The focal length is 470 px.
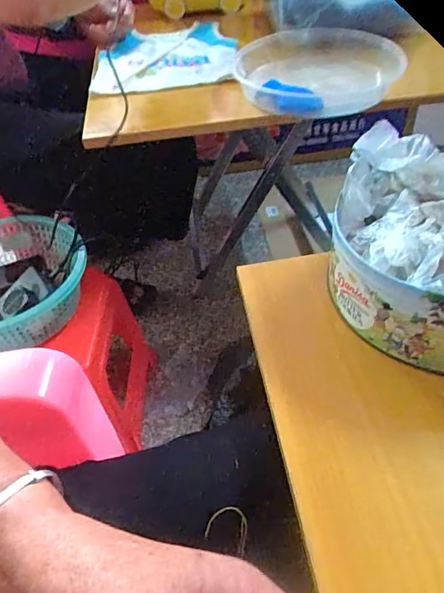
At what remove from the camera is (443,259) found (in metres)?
0.301

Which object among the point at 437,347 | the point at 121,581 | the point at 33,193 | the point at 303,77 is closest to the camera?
the point at 121,581

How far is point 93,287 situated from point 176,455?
1.558ft

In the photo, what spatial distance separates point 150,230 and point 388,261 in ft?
2.428

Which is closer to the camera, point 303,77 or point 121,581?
point 121,581

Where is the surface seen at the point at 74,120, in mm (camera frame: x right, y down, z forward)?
(-257, -305, 818)

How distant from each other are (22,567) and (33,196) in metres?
0.872

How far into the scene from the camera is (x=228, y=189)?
1.467 metres

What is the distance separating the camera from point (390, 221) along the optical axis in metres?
0.348

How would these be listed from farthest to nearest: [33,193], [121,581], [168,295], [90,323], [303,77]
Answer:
1. [168,295]
2. [33,193]
3. [90,323]
4. [303,77]
5. [121,581]

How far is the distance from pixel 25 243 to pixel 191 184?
0.320 metres

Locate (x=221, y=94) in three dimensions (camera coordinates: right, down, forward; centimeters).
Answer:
(-0.1, -29.9, 69.6)

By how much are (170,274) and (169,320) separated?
0.420ft

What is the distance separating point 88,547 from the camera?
0.171 meters

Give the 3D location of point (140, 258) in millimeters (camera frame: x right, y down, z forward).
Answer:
(-206, -96, 1184)

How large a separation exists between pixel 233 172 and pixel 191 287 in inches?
22.11

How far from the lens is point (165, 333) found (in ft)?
3.481

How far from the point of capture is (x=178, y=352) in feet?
3.376

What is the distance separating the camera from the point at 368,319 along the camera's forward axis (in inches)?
13.32

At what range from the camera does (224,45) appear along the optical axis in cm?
83.7

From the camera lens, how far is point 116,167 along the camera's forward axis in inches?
33.95

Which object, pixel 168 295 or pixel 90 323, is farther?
pixel 168 295

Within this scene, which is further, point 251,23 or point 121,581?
point 251,23
